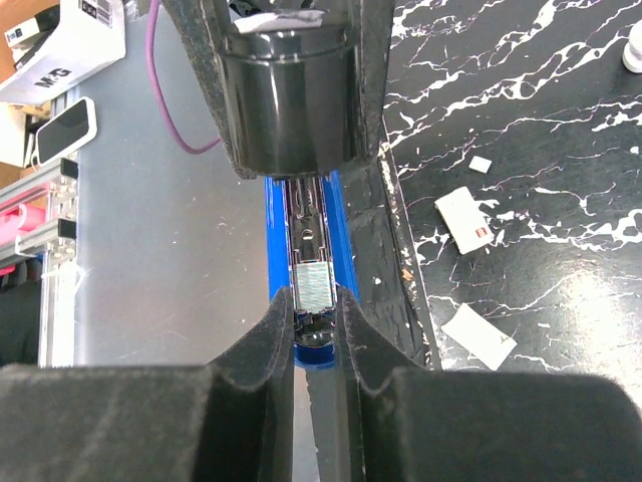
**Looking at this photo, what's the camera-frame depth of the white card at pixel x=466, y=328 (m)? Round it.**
0.35 m from the camera.

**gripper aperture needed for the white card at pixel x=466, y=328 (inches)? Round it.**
Probably around 1 in.

